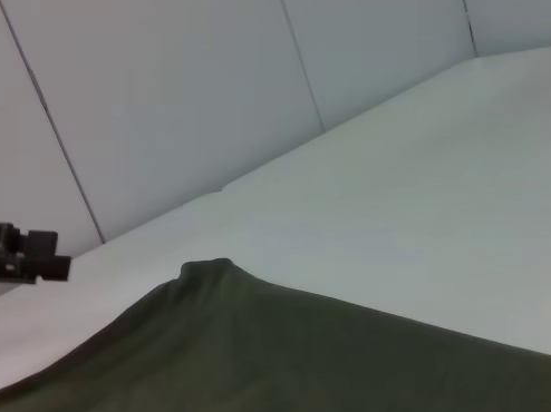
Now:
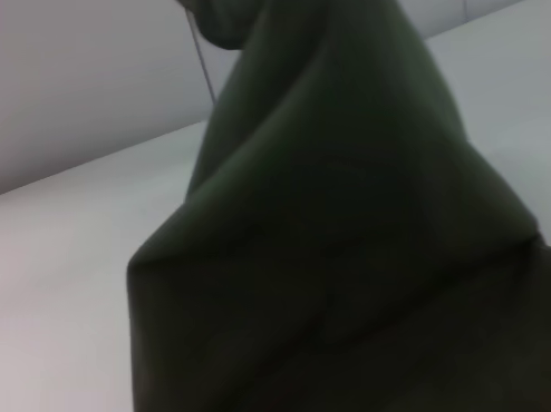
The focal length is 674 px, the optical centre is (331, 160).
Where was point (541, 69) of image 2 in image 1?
[377, 166]
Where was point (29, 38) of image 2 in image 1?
out of view
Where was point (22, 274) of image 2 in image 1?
out of view
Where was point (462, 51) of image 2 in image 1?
[318, 158]
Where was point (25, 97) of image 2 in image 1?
out of view
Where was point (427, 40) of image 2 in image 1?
[291, 151]
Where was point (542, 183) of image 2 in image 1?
[367, 260]
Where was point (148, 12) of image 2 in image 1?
[28, 158]
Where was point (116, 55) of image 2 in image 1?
[0, 200]
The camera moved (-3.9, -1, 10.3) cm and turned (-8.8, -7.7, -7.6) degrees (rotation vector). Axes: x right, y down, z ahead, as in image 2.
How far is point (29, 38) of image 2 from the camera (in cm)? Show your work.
In image 1: out of view, so can't triangulate
Depth by eye: about 68.0 cm
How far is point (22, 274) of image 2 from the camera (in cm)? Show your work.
In image 1: out of view, so can't triangulate
Depth by eye: about 48.5 cm
